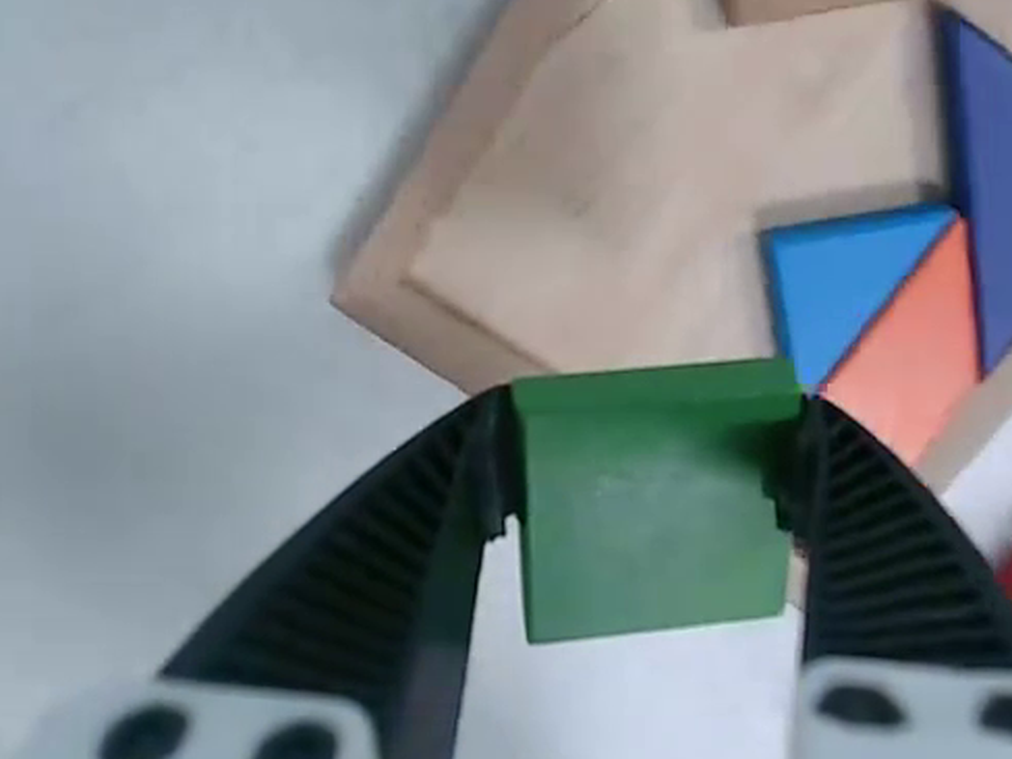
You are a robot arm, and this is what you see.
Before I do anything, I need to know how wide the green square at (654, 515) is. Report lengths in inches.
approx. 1.4in
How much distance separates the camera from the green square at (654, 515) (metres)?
approx. 0.128m
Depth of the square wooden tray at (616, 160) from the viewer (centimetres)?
approx. 17.5cm
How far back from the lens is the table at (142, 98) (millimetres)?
approx. 175mm
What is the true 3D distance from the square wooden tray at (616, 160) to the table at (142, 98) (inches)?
approx. 3.5in
